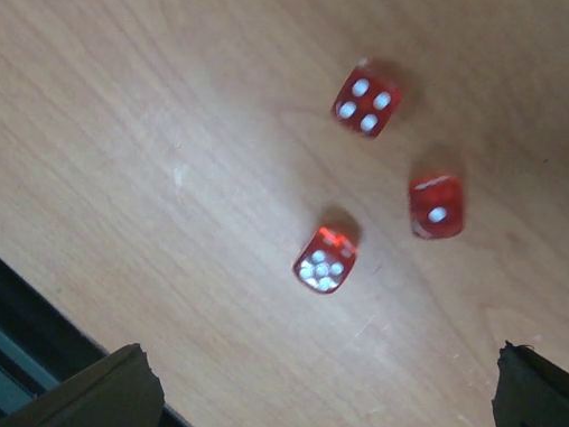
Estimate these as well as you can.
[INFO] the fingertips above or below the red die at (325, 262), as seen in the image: below
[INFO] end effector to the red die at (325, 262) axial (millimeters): 46
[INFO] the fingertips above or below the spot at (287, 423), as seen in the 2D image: above
